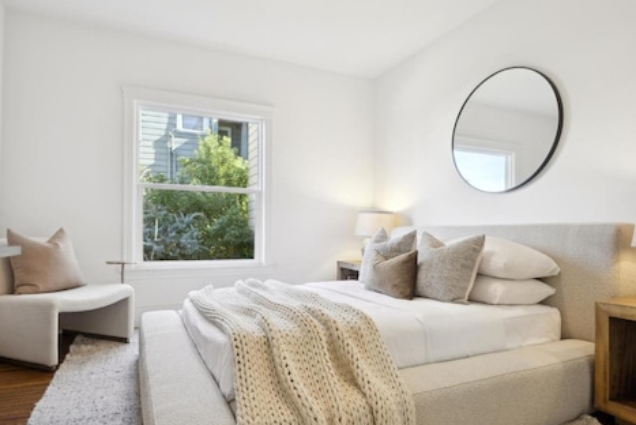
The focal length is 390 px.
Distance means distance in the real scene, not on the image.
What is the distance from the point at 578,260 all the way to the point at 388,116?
255cm

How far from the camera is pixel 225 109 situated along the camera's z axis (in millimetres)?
3835

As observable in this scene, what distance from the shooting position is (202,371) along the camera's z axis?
1.53 meters

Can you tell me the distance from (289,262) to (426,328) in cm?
241

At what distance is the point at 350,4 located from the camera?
3.16m

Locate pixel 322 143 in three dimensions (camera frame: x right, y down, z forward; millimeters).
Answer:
(33, -744, 4322)

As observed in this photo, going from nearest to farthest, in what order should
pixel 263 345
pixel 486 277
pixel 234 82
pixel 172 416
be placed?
pixel 172 416, pixel 263 345, pixel 486 277, pixel 234 82

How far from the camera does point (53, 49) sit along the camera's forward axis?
3.27 metres

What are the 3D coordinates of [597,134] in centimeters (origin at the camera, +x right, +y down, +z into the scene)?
(168, -47, 248)

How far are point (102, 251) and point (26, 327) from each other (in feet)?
3.49

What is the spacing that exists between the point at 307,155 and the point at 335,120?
1.79 ft

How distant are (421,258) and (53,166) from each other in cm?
307

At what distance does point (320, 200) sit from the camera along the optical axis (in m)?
4.27

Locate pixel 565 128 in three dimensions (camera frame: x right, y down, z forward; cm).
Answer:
(160, -54, 265)

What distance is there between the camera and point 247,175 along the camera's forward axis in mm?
4060

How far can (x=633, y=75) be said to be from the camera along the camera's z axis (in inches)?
91.6

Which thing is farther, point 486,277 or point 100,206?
point 100,206

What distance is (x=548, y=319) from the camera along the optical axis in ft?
7.30

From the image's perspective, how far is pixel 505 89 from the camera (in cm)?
303

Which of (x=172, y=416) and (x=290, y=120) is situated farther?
(x=290, y=120)

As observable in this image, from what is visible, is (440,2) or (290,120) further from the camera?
(290,120)

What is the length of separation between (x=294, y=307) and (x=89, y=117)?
2.85 m

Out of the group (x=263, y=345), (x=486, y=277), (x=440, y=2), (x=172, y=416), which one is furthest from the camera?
(x=440, y=2)
